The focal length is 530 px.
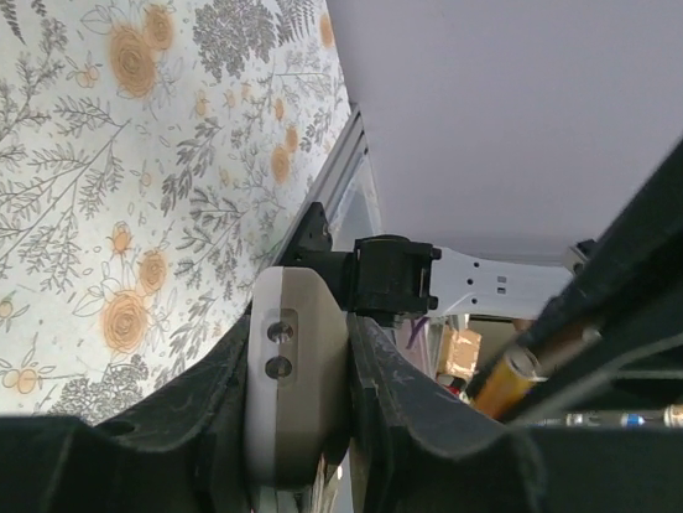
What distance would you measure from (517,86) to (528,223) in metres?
0.229

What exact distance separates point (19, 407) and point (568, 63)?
2.186ft

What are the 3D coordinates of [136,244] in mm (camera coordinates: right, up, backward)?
(-139, 8, -354)

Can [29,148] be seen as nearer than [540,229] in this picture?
Yes

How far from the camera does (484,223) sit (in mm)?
856

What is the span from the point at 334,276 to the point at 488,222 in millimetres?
408

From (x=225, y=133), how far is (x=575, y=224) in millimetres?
577

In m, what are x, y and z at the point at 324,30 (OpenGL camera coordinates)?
(-0.021, 0.278, -0.655)

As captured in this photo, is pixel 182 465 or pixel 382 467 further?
pixel 382 467

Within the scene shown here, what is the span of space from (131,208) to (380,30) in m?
0.467

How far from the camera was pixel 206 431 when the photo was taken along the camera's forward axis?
7.1 cm

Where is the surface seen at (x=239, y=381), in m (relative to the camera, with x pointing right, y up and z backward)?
(-0.019, -0.023, -0.095)

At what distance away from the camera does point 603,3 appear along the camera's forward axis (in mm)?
603

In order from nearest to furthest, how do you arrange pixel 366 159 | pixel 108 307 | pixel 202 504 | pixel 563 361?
1. pixel 202 504
2. pixel 563 361
3. pixel 108 307
4. pixel 366 159

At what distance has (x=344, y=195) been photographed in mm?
724

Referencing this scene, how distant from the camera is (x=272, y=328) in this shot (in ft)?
0.356

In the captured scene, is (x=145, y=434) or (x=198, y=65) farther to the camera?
(x=198, y=65)

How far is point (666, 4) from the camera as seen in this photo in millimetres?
587

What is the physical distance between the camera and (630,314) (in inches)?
6.98

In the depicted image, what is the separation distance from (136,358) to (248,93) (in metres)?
0.262

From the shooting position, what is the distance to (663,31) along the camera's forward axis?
0.606 m

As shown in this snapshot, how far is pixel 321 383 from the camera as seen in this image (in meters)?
0.103

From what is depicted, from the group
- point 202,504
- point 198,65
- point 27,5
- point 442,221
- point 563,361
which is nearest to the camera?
point 202,504
